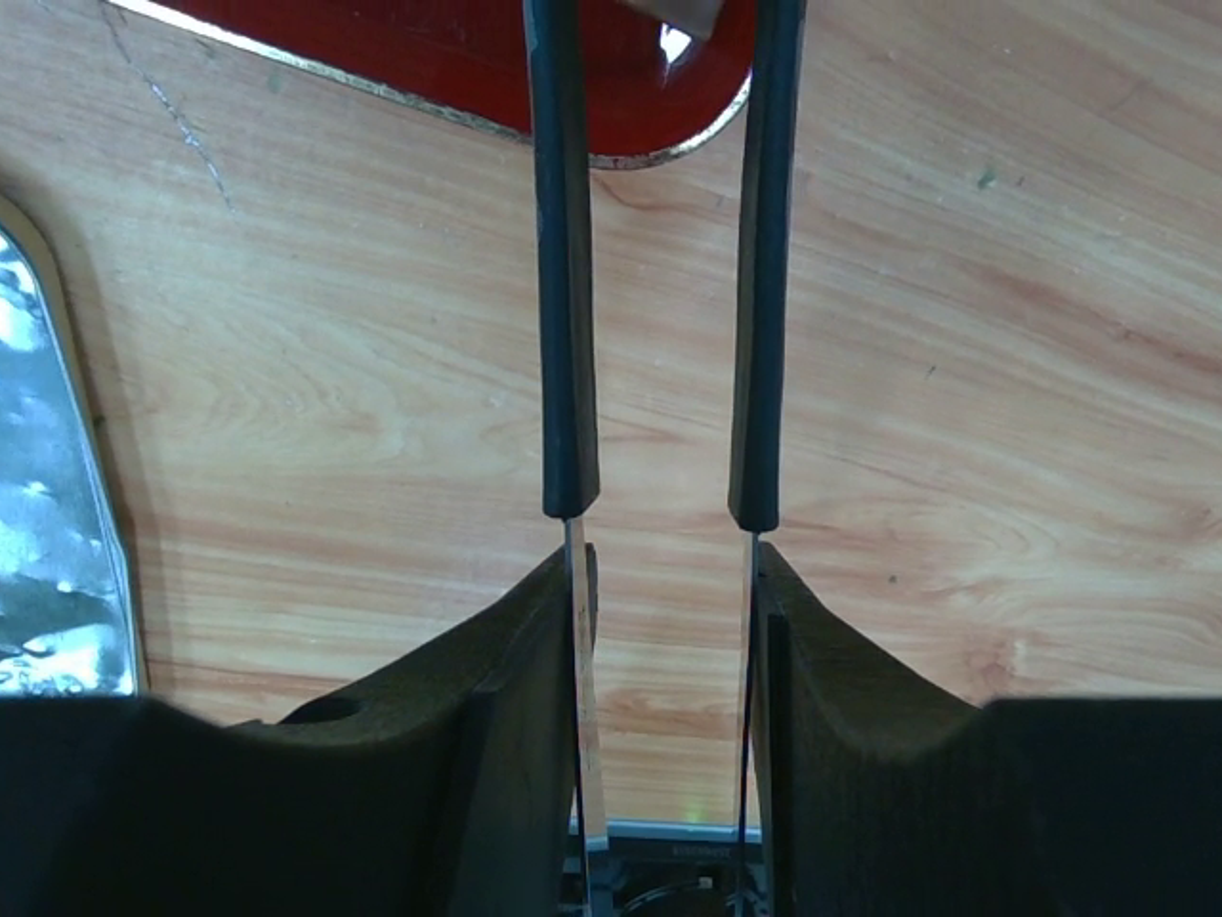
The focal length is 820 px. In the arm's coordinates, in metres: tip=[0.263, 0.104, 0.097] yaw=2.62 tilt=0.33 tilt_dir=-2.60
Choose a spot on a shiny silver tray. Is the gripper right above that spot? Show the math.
Shiny silver tray: pixel (14, 568)
Spot straight below the gripper: (628, 360)
Error right in the picture ≈ -0.170 m
Error up in the picture ≈ -0.049 m
Picture right, in the arm's axes = (cos(yaw), sin(yaw)) = (cos(2.62), sin(2.62)) = (-0.867, 0.498)
Picture up, in the arm's axes = (-sin(yaw), cos(yaw)) = (-0.498, -0.867)
Move = error right · picture right + error up · picture up = -0.170 · (-0.867, 0.498) + (-0.049) · (-0.498, -0.867) = (0.172, -0.042) m
New position = tip + move = (0.263, 0.104) + (0.172, -0.042) = (0.435, 0.062) m
Length of the move = √(0.172² + (-0.042)²) = 0.177 m
Lined up (within 0.02 m)? 0.177 ≥ 0.02, so no
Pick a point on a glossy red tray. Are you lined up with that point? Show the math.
Glossy red tray: pixel (430, 52)
Spot straight below the gripper: (628, 360)
Error right in the picture ≈ -0.037 m
Error up in the picture ≈ 0.076 m
Picture right, in the arm's axes = (cos(yaw), sin(yaw)) = (cos(2.62), sin(2.62)) = (-0.867, 0.498)
Picture up, in the arm's axes = (-sin(yaw), cos(yaw)) = (-0.498, -0.867)
Move = error right · picture right + error up · picture up = -0.037 · (-0.867, 0.498) + 0.076 · (-0.498, -0.867) = (-0.006, -0.084) m
New position = tip + move = (0.263, 0.104) + (-0.006, -0.084) = (0.257, 0.020) m
Length of the move = √((-0.006)² + (-0.084)²) = 0.084 m
Lined up (within 0.02 m)? 0.084 ≥ 0.02, so no
